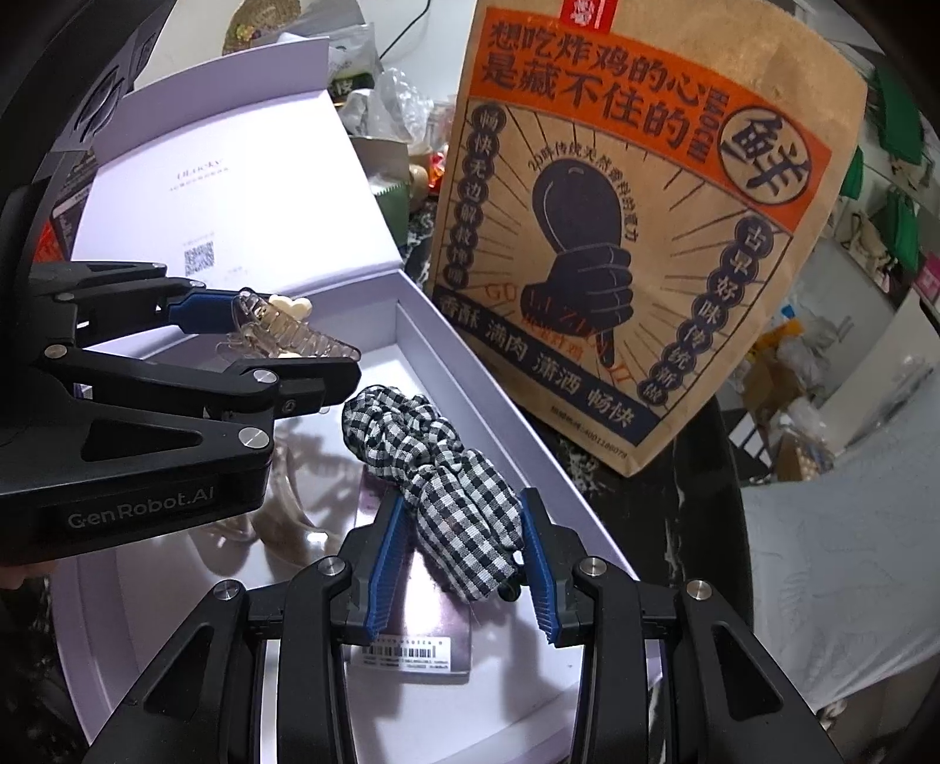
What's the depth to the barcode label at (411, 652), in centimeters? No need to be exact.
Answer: Approximately 11 centimeters.
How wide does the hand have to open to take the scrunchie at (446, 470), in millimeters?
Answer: I'd say 29 millimeters.
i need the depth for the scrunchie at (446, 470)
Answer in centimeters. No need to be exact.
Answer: About 11 centimeters.
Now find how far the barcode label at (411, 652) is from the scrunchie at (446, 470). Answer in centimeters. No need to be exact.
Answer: Approximately 7 centimeters.
